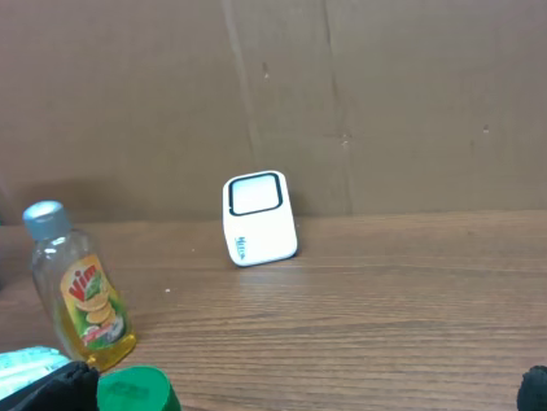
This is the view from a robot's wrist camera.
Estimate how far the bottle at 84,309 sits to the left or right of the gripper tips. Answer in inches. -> 8.5 in to the left.
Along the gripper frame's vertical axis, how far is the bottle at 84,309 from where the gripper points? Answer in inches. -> 6.0 in down.
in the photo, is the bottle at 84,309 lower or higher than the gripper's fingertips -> Higher.
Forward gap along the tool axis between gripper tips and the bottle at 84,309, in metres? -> 0.246 m.
